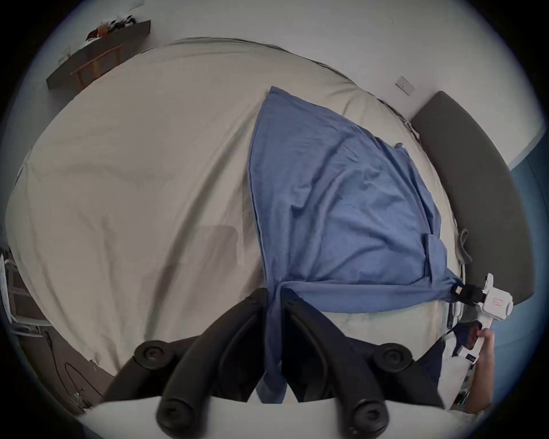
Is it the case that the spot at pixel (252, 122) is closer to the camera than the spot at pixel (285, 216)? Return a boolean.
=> false
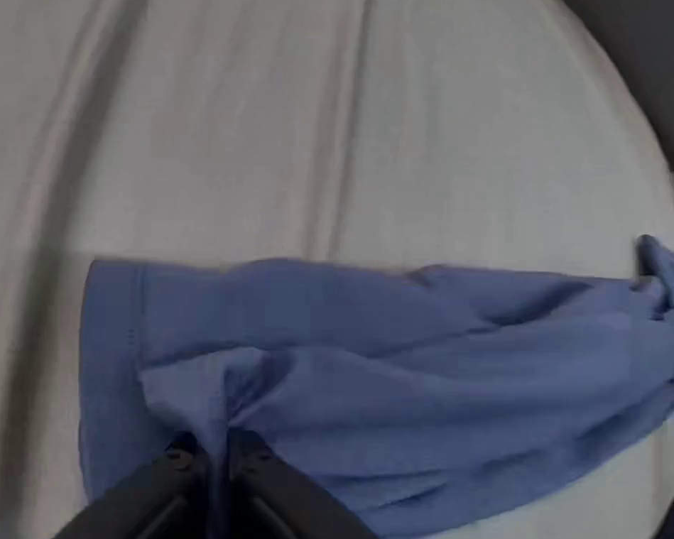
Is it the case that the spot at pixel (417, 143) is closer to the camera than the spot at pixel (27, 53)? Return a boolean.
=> false
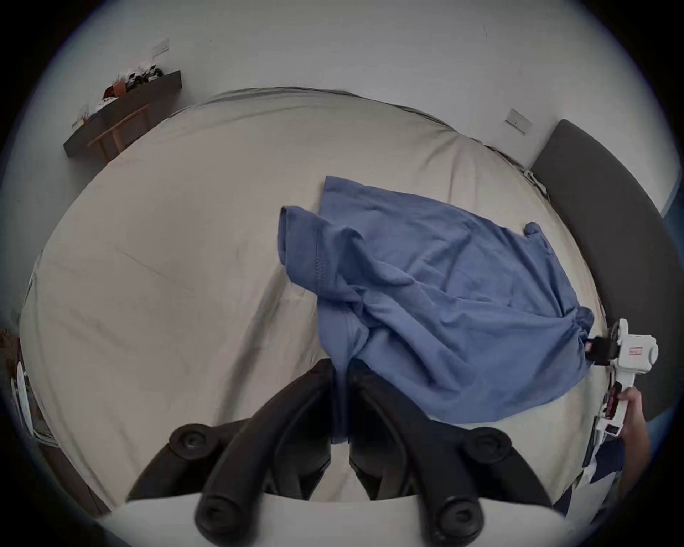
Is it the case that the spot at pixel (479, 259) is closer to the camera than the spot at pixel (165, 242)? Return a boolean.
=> false
